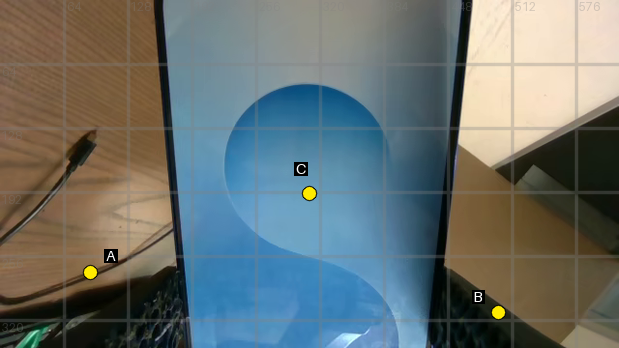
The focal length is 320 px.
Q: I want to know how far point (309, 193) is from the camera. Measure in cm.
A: 8.5 centimeters
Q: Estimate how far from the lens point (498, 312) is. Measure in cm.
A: 6.7 centimeters
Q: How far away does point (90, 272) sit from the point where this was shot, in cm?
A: 41.4 centimeters
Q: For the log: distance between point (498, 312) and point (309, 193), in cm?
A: 5.1 centimeters
